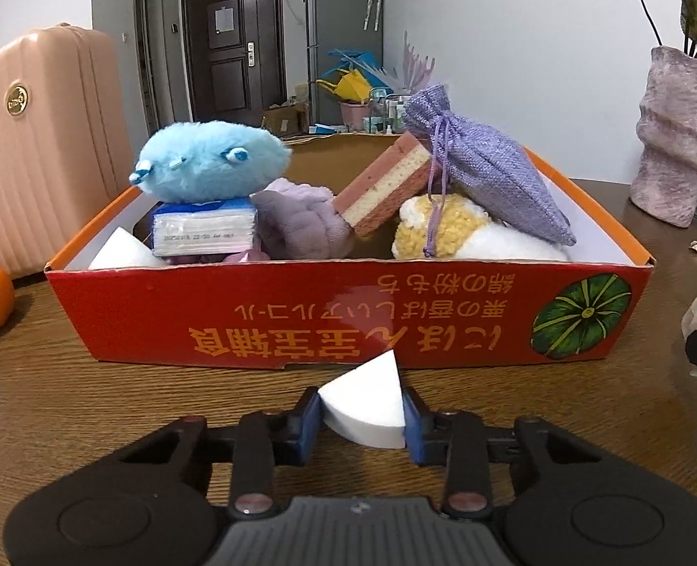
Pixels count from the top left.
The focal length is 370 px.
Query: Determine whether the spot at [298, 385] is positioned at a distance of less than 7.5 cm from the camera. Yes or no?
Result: No
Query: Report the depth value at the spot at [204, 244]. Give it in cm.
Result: About 17.1 cm
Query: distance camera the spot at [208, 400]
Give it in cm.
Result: About 17.1 cm
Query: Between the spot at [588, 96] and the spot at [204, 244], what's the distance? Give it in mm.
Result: About 957 mm
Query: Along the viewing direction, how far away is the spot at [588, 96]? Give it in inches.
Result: About 27.1 in
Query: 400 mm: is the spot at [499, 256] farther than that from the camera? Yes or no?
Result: No
